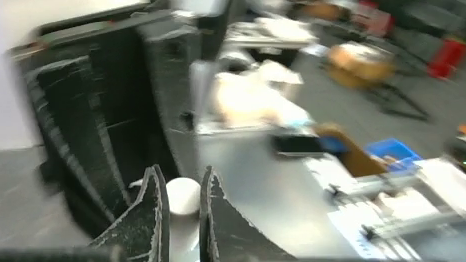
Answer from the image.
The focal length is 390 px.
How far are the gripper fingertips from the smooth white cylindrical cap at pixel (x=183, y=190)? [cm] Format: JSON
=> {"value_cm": 3.1}
